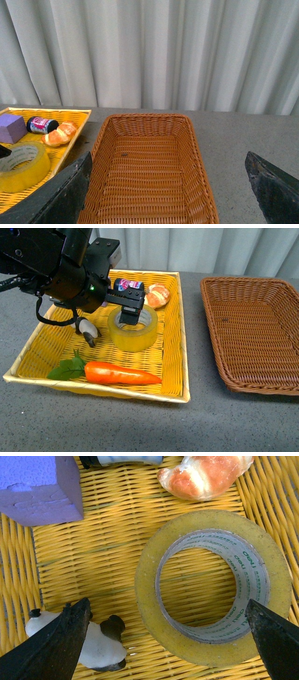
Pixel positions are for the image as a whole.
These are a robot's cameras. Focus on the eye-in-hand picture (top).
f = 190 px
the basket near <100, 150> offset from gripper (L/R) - left 124 mm
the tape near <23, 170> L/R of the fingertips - left
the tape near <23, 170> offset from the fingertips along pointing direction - 195 mm
